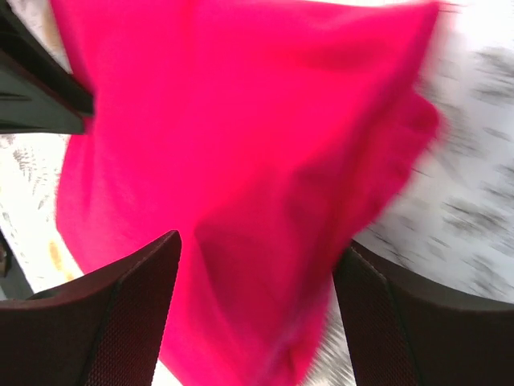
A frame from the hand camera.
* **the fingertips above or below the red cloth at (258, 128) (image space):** below
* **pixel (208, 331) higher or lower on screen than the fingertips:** lower
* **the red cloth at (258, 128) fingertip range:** 2.0 inches
